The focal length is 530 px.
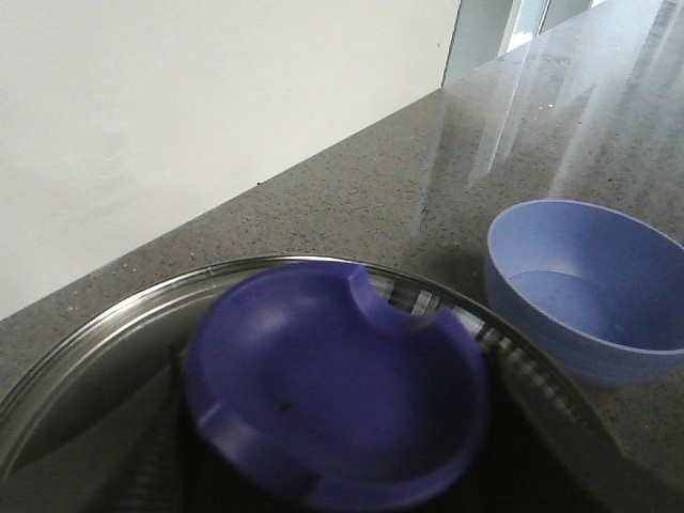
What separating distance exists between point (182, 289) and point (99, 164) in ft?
0.671

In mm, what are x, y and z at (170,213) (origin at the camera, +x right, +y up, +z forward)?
(-140, 18, 429)

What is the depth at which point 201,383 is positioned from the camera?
0.099 m

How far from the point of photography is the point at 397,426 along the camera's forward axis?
0.103 meters

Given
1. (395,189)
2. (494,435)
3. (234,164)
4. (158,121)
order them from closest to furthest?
(494,435), (158,121), (234,164), (395,189)

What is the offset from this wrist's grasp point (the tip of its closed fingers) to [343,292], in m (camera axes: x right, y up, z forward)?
(0.001, 0.020, 0.007)

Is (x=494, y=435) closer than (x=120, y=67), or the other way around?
(x=494, y=435)

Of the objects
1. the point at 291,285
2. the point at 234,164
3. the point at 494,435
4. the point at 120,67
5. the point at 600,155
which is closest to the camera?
the point at 494,435

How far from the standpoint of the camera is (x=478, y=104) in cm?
70.9

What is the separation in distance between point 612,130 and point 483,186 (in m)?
0.260

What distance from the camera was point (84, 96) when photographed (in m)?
0.323

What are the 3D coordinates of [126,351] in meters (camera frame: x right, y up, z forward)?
(-0.070, -0.037, 0.172)

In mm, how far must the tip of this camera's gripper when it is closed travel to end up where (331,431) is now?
15

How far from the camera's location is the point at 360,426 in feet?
0.337

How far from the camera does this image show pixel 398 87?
0.644 meters

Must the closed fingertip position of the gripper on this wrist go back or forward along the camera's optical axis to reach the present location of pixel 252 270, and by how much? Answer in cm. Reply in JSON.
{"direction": "forward", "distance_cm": 8.7}

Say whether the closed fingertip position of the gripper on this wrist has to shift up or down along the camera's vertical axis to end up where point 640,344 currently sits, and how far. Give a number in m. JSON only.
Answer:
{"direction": "down", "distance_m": 0.044}

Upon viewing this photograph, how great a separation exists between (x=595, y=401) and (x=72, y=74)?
38.4 centimetres

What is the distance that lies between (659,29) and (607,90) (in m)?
0.447

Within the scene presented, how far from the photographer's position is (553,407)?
0.089 meters

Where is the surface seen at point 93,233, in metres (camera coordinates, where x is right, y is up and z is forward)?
(-0.176, 0.001, 0.374)

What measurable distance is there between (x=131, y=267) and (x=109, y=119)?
0.368 ft

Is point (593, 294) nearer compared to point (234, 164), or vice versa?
point (593, 294)

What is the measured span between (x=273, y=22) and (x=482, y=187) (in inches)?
10.33

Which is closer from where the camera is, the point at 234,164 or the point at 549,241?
the point at 549,241

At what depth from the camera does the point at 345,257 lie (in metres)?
0.433

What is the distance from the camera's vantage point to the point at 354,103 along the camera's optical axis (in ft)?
1.902
